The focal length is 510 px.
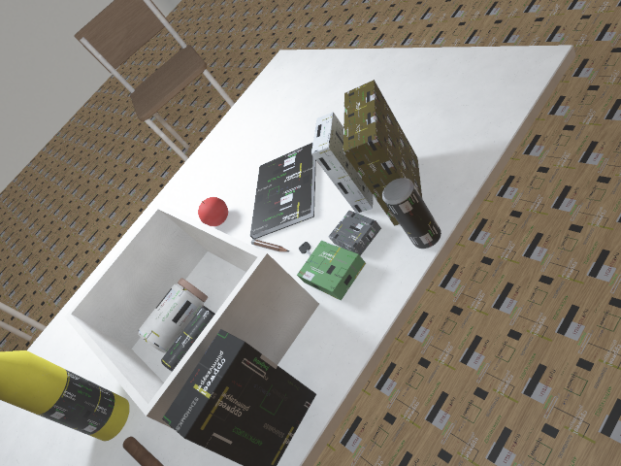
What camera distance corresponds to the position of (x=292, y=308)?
0.888 metres

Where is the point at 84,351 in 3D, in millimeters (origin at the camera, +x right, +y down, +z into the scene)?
(-544, 286, 1231)

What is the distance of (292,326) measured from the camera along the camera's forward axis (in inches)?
35.38

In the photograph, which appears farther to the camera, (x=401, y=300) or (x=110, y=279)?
(x=110, y=279)

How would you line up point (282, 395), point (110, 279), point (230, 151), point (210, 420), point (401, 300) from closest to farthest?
point (210, 420) → point (282, 395) → point (401, 300) → point (110, 279) → point (230, 151)

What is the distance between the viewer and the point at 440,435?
1.346 metres

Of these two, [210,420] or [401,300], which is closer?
[210,420]

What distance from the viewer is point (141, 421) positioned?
0.992m

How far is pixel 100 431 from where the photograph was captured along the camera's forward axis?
0.982 m

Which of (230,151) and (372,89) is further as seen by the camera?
(230,151)

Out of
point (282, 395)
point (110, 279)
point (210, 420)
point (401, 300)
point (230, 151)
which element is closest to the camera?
point (210, 420)

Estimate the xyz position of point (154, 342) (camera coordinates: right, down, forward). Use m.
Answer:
(-0.309, 0.217, 1.014)

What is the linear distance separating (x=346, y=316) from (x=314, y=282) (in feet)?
0.283

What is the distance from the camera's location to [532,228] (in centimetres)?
156.2

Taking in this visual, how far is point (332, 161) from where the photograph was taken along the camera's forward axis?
2.994ft

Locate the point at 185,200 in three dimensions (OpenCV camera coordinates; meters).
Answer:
(-0.343, -0.089, 1.404)

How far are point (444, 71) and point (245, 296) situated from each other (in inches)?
27.34

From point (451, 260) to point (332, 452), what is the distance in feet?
2.275

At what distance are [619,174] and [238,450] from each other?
54.34 inches

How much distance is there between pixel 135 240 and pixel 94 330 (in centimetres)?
20.0

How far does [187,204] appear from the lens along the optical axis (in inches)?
54.59

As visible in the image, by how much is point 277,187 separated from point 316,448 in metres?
0.601

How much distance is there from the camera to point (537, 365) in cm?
132.1
